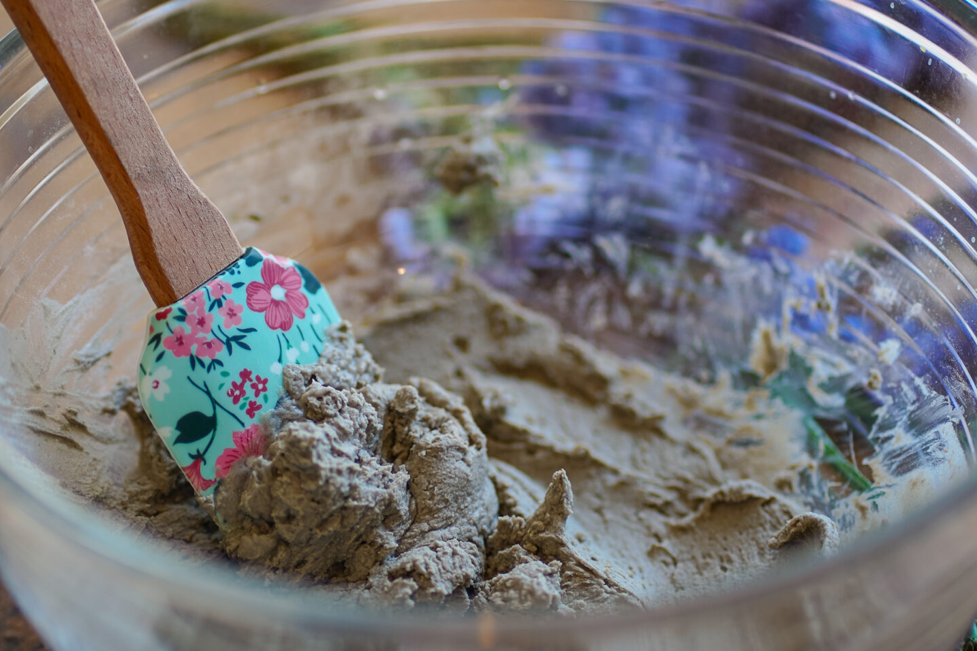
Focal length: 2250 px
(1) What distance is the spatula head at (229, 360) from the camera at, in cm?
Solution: 48.0
